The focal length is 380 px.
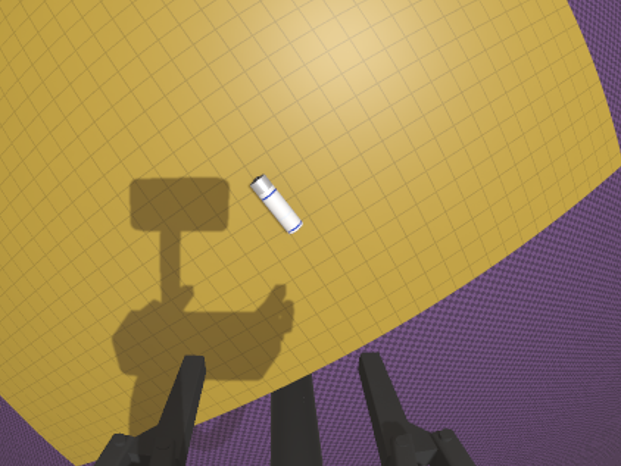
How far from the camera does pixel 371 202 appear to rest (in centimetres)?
31.0

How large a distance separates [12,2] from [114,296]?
0.294m

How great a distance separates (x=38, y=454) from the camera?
154.4cm

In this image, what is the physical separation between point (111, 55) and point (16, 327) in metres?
0.301

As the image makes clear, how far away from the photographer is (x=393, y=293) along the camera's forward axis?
0.339 m

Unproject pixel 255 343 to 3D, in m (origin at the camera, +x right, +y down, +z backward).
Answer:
(-0.050, 0.103, -0.343)

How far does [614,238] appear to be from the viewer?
1398mm

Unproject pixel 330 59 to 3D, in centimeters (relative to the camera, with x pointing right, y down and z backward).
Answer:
(1.7, -13.2, -27.1)

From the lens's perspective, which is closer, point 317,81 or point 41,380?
point 317,81

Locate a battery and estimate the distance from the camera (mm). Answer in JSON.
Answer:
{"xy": [275, 203], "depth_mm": 288}

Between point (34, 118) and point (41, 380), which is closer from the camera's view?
point (34, 118)

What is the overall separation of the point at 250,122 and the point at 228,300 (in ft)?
0.503

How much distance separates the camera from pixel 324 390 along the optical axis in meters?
1.472

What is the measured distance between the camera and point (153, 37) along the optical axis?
0.823ft

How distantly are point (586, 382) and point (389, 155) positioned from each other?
7.427 feet

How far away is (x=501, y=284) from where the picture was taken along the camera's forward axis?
1.393m

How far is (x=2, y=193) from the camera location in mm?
273
